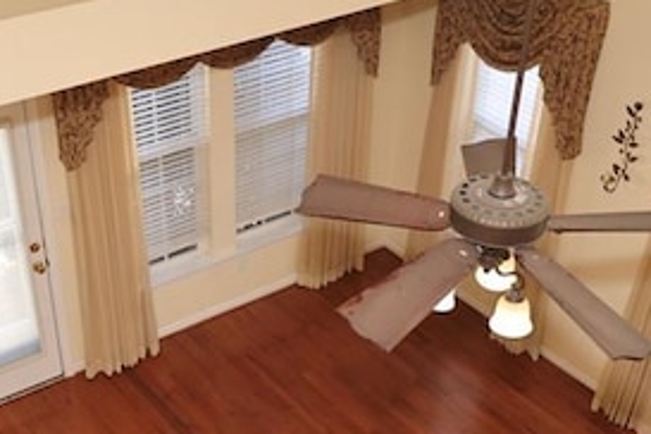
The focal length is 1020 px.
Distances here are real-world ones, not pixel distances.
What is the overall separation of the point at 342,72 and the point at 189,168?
1.22m

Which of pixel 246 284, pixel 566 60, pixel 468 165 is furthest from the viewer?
pixel 246 284

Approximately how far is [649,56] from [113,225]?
10.9 ft

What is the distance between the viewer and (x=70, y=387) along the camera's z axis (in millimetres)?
6753

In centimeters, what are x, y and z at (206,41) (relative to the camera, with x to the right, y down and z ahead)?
(-55, -79, 477)

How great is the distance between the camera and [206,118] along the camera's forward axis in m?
6.82

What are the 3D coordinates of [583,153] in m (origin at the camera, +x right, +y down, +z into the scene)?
(1.63, -0.39, 6.61)

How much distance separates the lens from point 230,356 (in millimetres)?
7119

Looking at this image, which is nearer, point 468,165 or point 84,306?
point 468,165

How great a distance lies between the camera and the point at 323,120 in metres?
7.21

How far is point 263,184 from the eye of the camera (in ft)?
24.4

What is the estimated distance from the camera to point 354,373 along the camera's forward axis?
7.03m

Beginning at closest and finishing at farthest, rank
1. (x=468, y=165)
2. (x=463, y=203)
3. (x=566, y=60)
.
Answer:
(x=463, y=203), (x=468, y=165), (x=566, y=60)

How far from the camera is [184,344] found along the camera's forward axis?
720 centimetres

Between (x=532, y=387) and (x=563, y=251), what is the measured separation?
0.96 m

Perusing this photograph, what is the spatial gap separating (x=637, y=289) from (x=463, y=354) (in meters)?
1.40

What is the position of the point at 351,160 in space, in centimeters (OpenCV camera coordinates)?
(18, -39, 742)

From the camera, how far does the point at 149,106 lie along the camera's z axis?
6.49 meters

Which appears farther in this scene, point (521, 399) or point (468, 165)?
point (521, 399)

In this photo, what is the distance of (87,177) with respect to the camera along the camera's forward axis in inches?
241

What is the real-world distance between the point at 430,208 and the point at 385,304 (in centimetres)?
57

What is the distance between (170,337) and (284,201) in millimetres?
1335

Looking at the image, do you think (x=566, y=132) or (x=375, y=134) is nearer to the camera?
(x=566, y=132)
